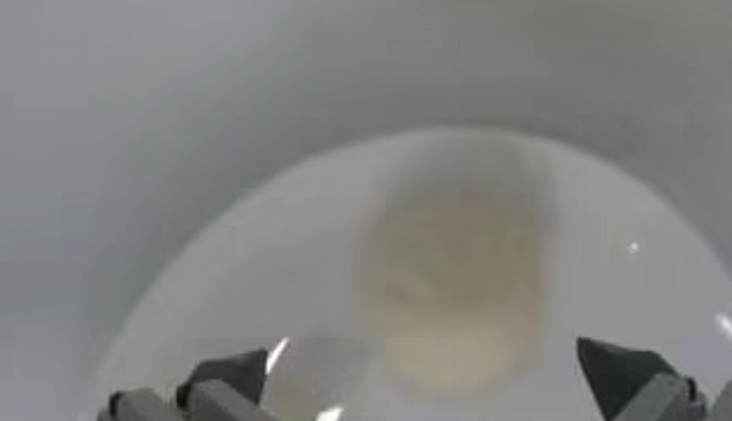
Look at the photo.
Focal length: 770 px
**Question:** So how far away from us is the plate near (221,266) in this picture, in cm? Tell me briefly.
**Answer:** Approximately 30.5 centimetres.

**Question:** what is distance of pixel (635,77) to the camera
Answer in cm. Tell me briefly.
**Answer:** It's 35.0 centimetres away.

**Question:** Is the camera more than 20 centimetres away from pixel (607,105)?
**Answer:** yes

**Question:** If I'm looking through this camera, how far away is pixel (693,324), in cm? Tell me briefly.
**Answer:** I'd estimate 34.5 centimetres.

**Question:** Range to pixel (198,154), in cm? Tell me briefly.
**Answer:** It's about 31.4 centimetres away.

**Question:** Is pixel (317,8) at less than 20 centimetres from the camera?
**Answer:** no

